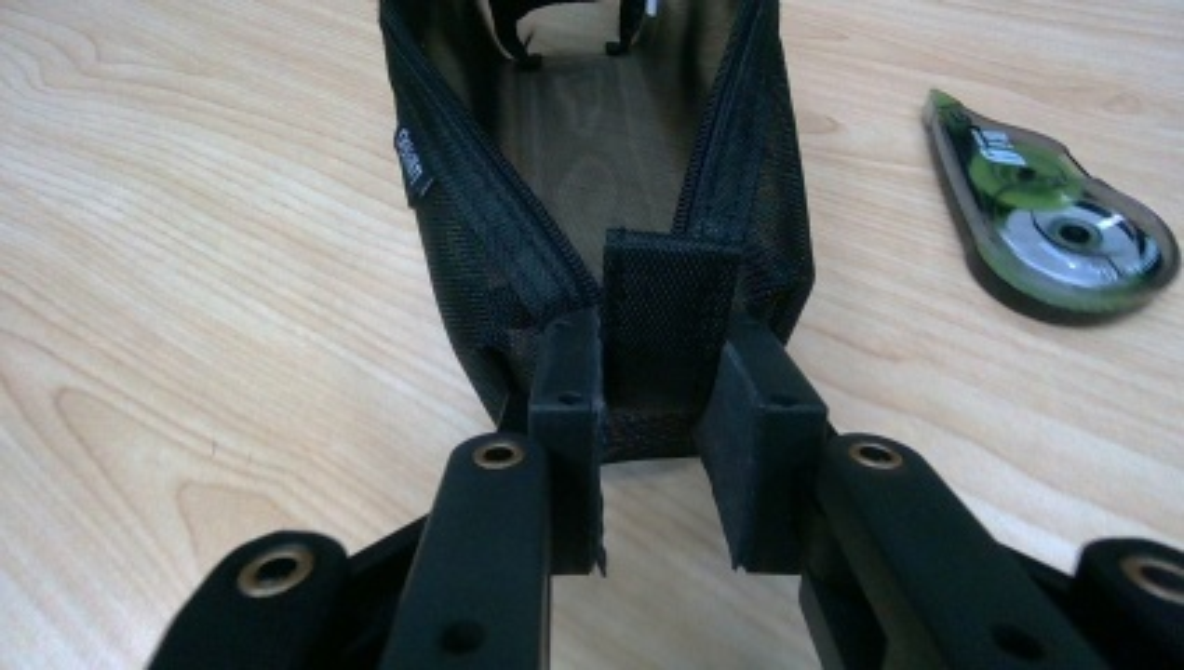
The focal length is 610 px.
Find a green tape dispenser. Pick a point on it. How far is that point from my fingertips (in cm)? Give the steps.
Where the fingertips would meet: pixel (639, 369), depth ≈ 11.2 cm
Green tape dispenser: pixel (1073, 258), depth ≈ 16.5 cm
Forward = object depth - fingertip depth = 16.5 - 11.2 = 5.3 cm
Right of the fingertips ≈ 12.4 cm
Down from the fingertips ≈ -2.7 cm
Distance = sqrt(forward^2 + right^2 + down^2) = sqrt(5.3^2 + 12.4^2 + (-2.7)^2) = 13.8 cm
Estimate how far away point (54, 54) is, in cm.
30.3
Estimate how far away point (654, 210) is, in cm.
20.1
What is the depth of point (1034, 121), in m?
0.223
